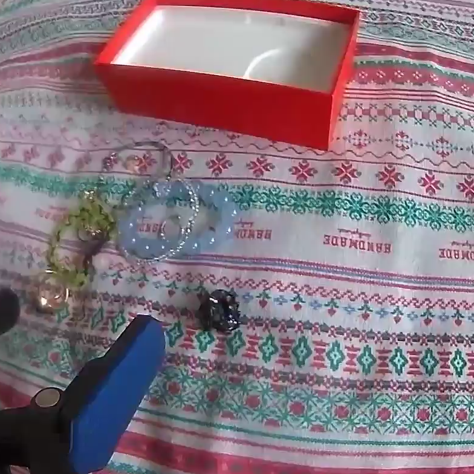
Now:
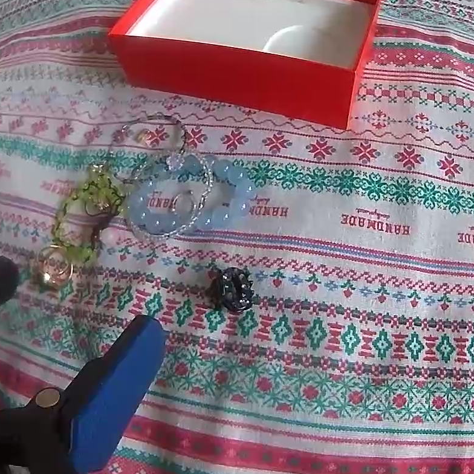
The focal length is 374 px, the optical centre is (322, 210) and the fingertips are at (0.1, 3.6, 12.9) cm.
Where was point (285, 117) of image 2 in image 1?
[267, 140]
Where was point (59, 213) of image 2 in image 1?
[53, 239]
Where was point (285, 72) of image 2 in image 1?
[266, 97]
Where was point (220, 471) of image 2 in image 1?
out of view
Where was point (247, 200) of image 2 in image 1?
[232, 223]
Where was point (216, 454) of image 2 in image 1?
[209, 468]
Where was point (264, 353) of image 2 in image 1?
[252, 371]
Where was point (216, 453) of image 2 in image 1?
[209, 467]
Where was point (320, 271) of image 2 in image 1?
[304, 291]
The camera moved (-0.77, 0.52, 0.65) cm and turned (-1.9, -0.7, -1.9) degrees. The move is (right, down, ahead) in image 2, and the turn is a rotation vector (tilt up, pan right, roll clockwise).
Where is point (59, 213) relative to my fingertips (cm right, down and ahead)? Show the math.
Same point in image 1: (53, 239)
Lens distortion: too large to triangulate
Depth ~ 21.0 cm
Right of the camera ~ -18.0 cm
Down from the camera ~ 0.2 cm
From the fingertips = (right, down, depth) - fingertips = (-18.0, 0.2, 21.0) - (0.1, 3.6, 12.9) = (-18.1, -3.4, 8.1) cm
Between the fingers? no
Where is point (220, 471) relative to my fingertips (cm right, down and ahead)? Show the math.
Same point in image 1: out of view, so can't triangulate
Depth ~ 14.0 cm
Right of the camera ~ -4.8 cm
Down from the camera ~ 12.3 cm
From the fingertips = (right, down, depth) - fingertips = (-4.8, 12.3, 14.0) - (0.1, 3.6, 12.9) = (-4.9, 8.7, 1.1) cm
Between the fingers? no
